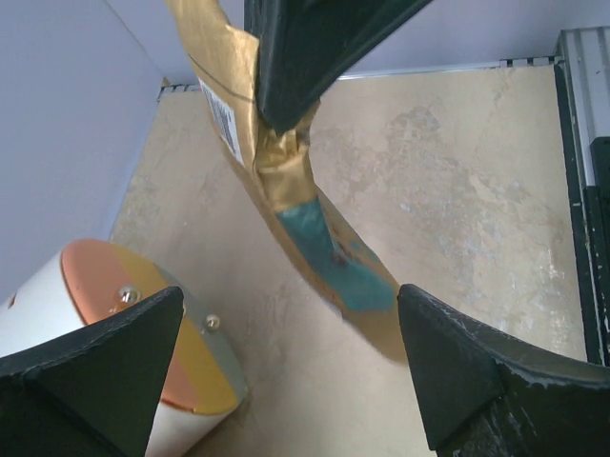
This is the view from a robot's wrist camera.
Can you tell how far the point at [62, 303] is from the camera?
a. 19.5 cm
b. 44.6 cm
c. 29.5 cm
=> c. 29.5 cm
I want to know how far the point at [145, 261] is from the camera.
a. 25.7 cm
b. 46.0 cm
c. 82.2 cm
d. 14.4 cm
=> b. 46.0 cm
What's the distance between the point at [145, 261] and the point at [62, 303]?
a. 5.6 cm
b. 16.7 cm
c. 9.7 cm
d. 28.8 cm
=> b. 16.7 cm
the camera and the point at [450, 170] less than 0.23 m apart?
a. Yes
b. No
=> b. No
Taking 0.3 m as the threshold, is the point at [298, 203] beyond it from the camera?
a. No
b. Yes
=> a. No
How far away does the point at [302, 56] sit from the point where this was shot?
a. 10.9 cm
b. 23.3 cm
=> a. 10.9 cm
